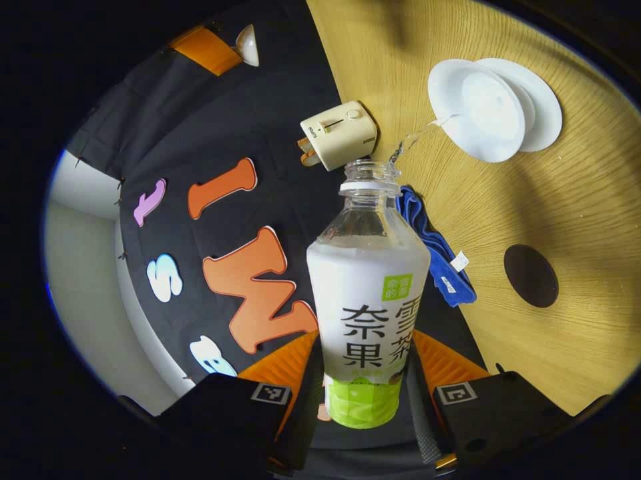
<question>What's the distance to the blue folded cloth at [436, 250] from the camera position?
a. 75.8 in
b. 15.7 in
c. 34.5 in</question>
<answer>b</answer>
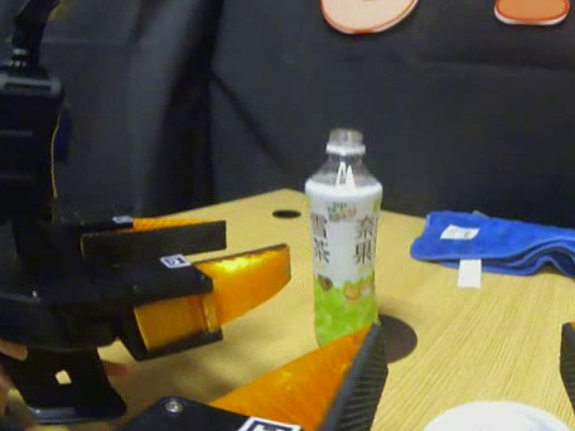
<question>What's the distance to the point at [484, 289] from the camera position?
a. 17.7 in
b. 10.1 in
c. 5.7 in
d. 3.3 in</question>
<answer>a</answer>
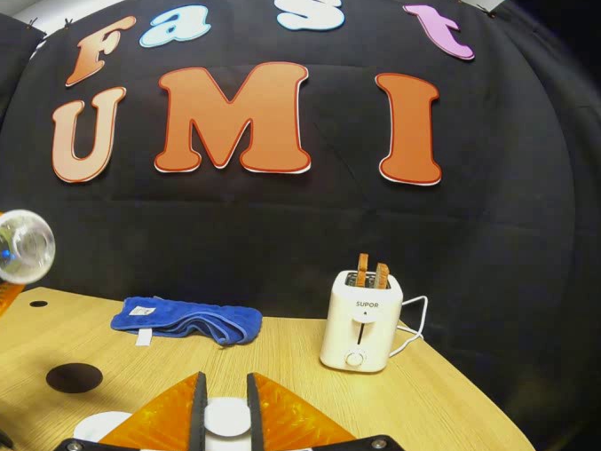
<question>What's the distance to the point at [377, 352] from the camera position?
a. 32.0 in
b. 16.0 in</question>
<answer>b</answer>
